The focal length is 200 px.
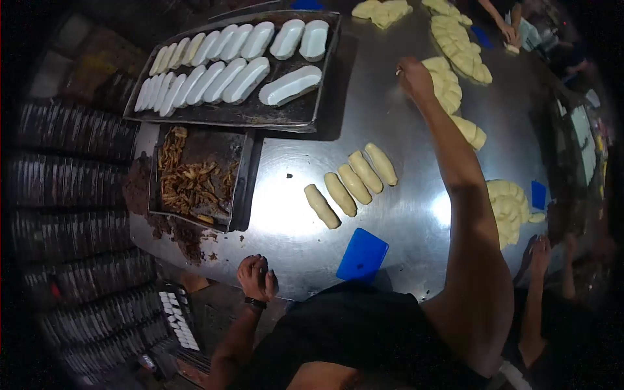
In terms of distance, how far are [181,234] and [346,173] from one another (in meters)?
0.492

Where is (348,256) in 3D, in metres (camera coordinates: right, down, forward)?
(0.078, 0.154, 0.452)

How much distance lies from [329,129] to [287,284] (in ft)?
1.330

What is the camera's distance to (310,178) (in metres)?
0.478

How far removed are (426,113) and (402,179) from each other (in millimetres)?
174

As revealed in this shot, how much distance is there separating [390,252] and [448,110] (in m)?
0.396

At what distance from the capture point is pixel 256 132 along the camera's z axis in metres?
0.492

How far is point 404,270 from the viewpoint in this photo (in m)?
0.428

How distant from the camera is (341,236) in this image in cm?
45.7

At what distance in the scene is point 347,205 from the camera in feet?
1.475

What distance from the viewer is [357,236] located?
453 millimetres

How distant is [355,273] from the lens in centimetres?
45.1

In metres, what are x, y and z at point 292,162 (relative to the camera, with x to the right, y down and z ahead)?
(-0.056, -0.071, 0.490)

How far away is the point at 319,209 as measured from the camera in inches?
17.75

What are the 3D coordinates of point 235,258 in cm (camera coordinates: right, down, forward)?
(-21.7, 18.3, 49.1)

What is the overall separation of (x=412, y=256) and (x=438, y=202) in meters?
0.148

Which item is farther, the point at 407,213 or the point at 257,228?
the point at 257,228

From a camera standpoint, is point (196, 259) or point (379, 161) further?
point (196, 259)

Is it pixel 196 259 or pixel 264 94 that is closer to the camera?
pixel 264 94

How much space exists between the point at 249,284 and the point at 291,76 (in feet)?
1.694

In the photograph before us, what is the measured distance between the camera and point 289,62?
1.471ft
